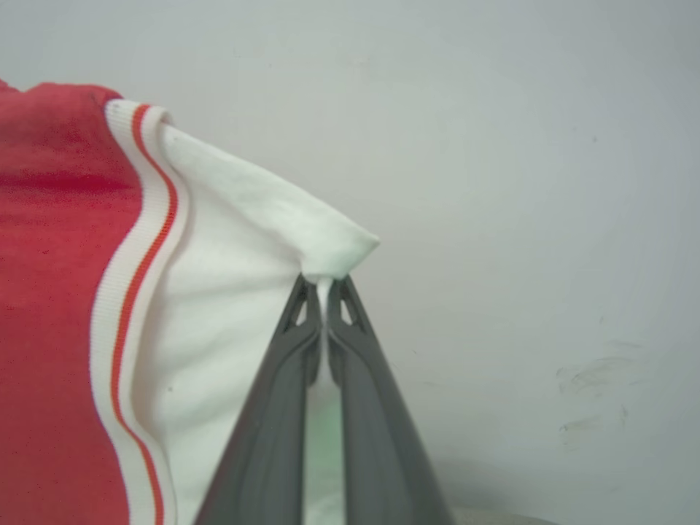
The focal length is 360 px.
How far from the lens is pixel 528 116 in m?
0.325

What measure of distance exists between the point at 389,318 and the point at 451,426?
0.517 feet

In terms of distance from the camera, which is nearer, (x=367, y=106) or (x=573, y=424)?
(x=367, y=106)

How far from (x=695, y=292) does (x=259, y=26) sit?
0.518 metres

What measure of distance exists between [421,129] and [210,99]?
0.636 feet

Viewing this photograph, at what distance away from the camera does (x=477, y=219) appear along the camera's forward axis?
0.368m

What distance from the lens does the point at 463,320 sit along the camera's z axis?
39.0 cm

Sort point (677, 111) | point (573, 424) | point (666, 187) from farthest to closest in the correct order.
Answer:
point (573, 424) → point (666, 187) → point (677, 111)

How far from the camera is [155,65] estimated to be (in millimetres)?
294

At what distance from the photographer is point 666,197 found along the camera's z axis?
356mm

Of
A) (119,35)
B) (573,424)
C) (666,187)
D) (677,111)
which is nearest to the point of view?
(119,35)

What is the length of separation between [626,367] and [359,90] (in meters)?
0.408

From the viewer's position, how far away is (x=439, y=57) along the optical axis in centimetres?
30.1

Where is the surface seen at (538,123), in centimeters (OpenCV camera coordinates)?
(16.9, -12.5, 32.8)

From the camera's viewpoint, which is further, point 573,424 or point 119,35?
point 573,424

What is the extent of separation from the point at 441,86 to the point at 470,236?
146 millimetres

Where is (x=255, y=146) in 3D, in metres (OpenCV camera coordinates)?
(-0.090, -0.110, 0.331)

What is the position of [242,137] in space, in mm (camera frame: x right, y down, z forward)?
(-101, -118, 327)

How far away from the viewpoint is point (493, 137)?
13.12 inches

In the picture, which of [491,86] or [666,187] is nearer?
[491,86]

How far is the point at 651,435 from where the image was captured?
432 mm

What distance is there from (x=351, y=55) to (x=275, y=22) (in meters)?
0.067

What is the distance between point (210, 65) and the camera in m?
0.296
